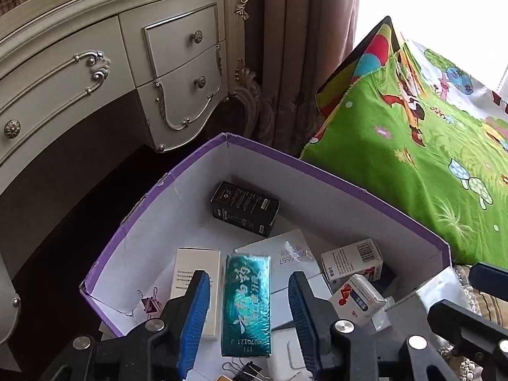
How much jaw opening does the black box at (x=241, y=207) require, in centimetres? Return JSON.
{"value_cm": 5.0}
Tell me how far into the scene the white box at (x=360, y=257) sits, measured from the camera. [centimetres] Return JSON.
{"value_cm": 27.0}
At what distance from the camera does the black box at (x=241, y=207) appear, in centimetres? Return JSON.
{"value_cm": 32.3}
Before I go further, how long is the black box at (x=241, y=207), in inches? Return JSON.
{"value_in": 3.3}
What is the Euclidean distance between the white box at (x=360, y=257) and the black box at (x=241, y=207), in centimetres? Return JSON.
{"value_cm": 15.9}
